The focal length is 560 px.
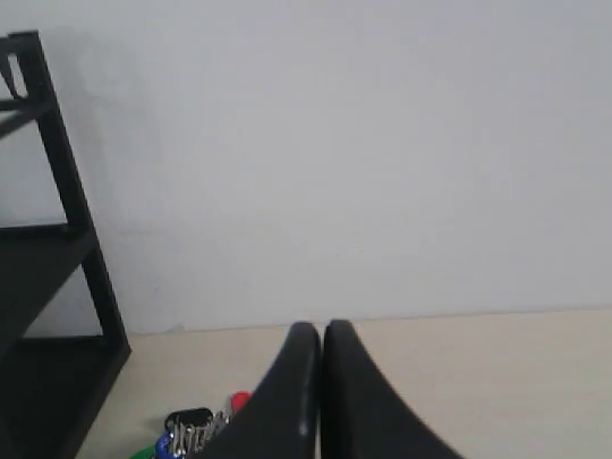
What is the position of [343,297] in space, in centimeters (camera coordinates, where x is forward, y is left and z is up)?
(68.5, -4.7, -8.3)

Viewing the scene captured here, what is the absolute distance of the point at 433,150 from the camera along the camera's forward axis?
0.584 metres

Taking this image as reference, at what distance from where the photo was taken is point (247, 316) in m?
0.706

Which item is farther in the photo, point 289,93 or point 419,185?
point 419,185

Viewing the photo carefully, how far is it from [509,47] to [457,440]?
0.376 metres

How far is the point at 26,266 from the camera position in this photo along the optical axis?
543 millimetres

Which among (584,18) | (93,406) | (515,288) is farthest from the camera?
(515,288)

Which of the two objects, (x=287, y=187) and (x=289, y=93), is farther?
(x=287, y=187)

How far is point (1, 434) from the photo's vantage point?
45.5 centimetres

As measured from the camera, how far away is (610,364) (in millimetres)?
591

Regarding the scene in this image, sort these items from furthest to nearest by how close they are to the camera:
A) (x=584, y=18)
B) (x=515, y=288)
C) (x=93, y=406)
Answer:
(x=515, y=288) → (x=93, y=406) → (x=584, y=18)

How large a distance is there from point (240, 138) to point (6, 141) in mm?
248

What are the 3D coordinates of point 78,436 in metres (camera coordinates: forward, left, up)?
(0.571, 0.223, -0.204)

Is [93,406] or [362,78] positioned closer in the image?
[362,78]

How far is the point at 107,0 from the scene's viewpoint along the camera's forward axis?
0.529 metres

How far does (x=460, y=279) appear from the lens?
664 millimetres

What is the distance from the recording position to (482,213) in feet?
2.031

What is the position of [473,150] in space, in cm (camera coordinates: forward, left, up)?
(58.2, -17.6, 8.4)

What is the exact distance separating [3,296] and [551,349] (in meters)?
0.552

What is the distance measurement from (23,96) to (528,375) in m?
0.566

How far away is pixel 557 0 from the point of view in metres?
0.507

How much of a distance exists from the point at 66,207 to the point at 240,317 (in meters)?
0.243
